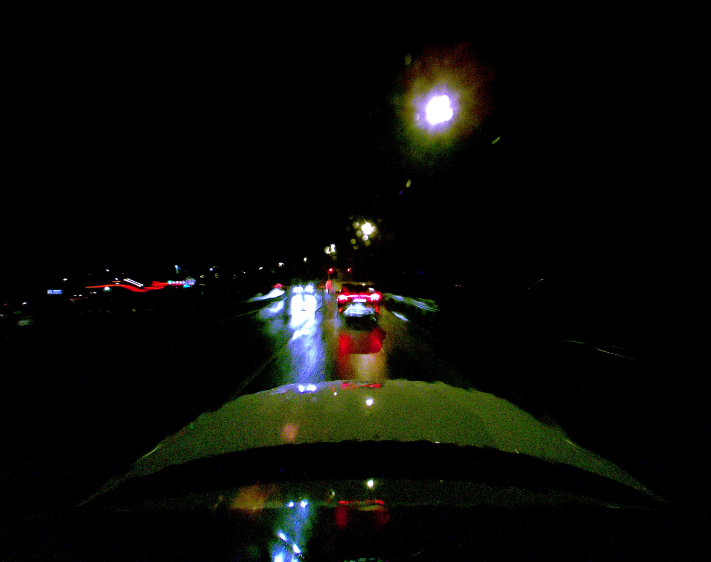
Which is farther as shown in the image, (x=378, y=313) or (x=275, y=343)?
(x=378, y=313)

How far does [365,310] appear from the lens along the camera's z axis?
9597 mm

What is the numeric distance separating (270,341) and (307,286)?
2838 centimetres

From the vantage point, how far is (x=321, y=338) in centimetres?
710

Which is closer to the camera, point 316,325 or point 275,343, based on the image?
point 275,343

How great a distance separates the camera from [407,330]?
320 inches

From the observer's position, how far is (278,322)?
1022 centimetres

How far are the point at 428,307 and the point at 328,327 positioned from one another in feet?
11.8

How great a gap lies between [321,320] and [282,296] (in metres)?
19.1

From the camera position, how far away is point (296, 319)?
1090cm

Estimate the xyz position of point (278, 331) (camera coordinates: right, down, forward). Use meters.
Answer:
(-2.55, 1.60, 8.23)

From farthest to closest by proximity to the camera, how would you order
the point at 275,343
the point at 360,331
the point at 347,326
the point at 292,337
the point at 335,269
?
the point at 335,269, the point at 347,326, the point at 360,331, the point at 292,337, the point at 275,343

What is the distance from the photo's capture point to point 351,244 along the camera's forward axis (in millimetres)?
40480

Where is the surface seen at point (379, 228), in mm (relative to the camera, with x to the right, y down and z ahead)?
(2597, -6766, 35646)

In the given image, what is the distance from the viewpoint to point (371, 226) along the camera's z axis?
116 feet

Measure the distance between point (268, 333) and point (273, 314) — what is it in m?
4.85

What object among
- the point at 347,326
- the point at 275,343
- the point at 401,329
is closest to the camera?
the point at 275,343

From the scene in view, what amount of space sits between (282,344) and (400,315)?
594 cm

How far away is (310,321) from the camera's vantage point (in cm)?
1029

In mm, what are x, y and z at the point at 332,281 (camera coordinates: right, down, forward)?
(-2876, 177, 27127)

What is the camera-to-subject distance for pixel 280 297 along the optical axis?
2551 centimetres

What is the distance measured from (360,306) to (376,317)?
71cm

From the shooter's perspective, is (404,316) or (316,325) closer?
(316,325)
